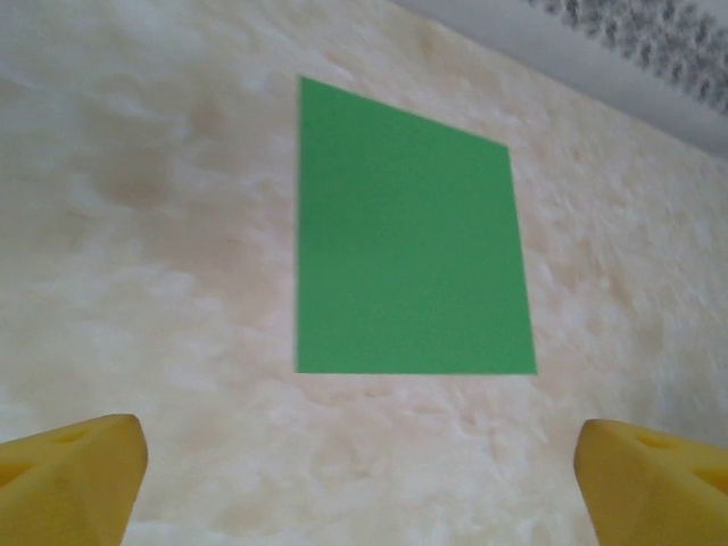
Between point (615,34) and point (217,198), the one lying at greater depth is point (615,34).
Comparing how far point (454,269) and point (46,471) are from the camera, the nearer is point (46,471).
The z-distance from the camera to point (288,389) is 24.2 cm.
